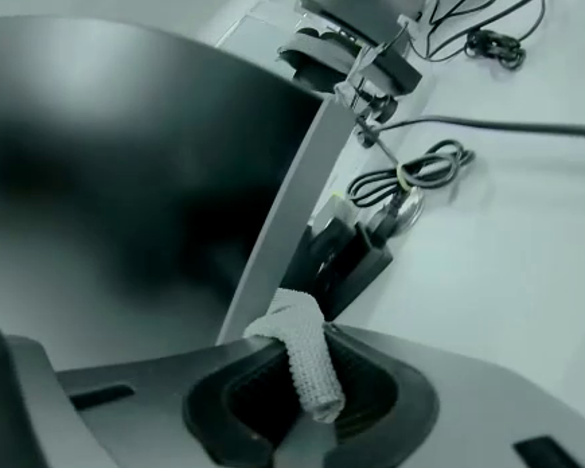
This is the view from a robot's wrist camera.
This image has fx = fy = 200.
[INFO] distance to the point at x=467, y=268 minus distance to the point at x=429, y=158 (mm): -35
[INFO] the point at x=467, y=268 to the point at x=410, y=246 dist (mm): 60
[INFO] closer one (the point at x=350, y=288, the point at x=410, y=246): point at x=410, y=246
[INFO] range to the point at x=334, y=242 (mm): 207
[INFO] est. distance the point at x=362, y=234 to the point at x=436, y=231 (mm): 71
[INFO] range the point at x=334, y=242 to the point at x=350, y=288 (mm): 53
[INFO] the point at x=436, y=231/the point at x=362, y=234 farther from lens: point at x=362, y=234
